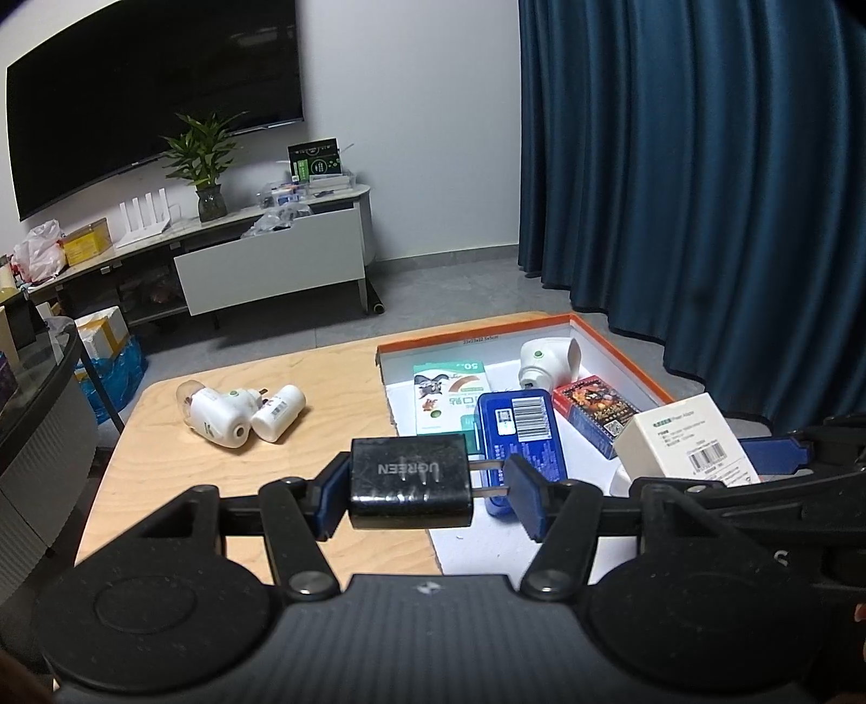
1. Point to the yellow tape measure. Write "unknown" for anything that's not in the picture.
unknown
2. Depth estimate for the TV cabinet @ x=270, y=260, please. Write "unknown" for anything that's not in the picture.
About 1.130 m
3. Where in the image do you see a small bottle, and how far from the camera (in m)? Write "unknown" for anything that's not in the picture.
x=278, y=412, 0.358 m
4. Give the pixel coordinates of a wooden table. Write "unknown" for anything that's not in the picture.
x=302, y=434
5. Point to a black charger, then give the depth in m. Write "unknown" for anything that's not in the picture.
x=408, y=482, 0.138 m
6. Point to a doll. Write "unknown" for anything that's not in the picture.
unknown
